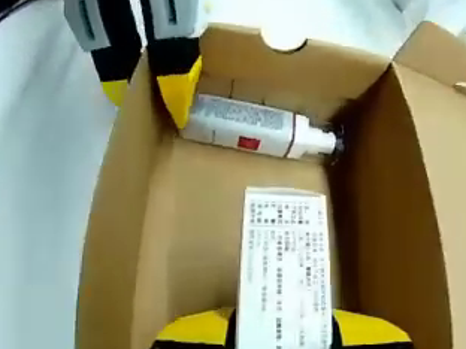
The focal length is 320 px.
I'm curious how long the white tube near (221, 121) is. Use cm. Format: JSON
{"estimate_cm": 10.0}
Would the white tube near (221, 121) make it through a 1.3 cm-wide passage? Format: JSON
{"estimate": false}
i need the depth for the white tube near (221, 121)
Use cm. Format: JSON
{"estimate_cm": 19.8}
